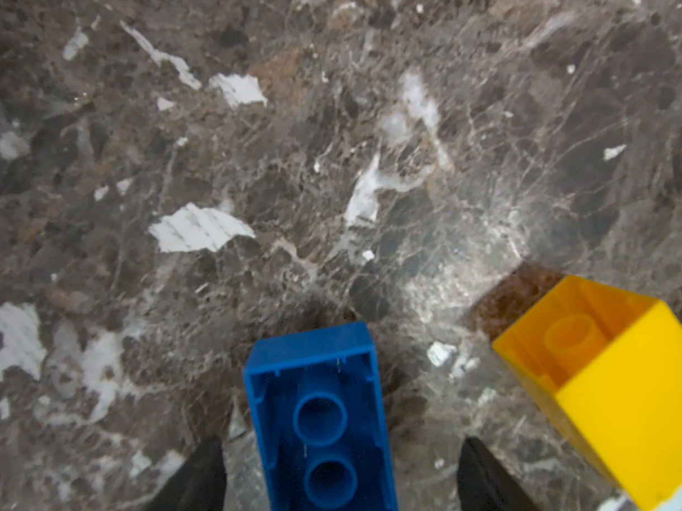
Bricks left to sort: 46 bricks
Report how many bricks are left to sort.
There are 46 bricks left to sort.
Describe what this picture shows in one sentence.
A blue toy brick with its hollow side showing sits between two dark gripper fingertips, with a yellow toy brick to its right, over a brown marble-patterned surface with white patches.
What distance separates the blue brick at (321,432) from the camera? Reply in plain English.
I'd say 9.5 centimetres.
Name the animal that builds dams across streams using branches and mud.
The beaver builds dams across streams using branches and mud.
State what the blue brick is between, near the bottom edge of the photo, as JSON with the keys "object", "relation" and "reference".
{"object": "blue brick", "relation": "between", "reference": "two dark gripper fingertips"}
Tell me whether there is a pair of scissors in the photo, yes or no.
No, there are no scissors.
